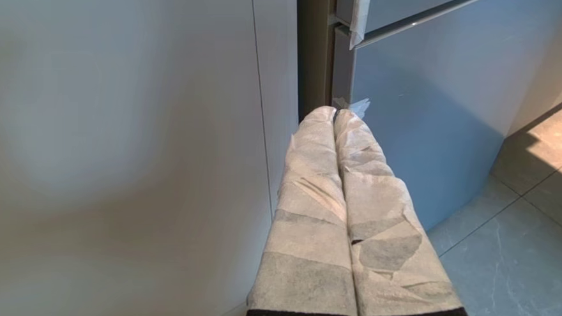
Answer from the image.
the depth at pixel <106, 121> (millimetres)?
approximately 504 millimetres

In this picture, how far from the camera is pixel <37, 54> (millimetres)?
approximately 413 millimetres

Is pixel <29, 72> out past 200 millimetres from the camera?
yes

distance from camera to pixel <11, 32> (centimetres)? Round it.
approximately 39 centimetres

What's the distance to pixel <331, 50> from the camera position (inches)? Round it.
approximately 24 inches

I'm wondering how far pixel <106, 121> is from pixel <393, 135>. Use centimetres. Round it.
approximately 49 centimetres

